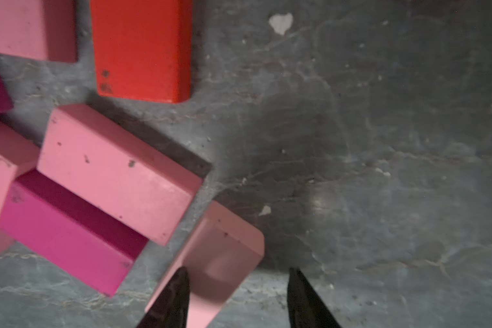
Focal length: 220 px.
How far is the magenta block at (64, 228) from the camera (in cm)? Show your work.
Physical size ≈ 6.2 cm
Endpoints: (8, 194), (130, 269)
Size in the image = sqrt((130 - 8)^2 + (269 - 194)^2) = 143 px
Depth = focal length * physical size / size in the image = 220 * 6.2 / 143 = 9.5 cm
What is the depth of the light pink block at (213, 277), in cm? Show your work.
Physical size ≈ 3.1 cm
Endpoints: (178, 254), (234, 291)
Size in the image = sqrt((234 - 178)^2 + (291 - 254)^2) = 67 px
Depth = focal length * physical size / size in the image = 220 * 3.1 / 67 = 10.2 cm
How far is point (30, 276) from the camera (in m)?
0.131
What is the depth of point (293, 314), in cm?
8.6
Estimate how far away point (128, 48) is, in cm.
7.6
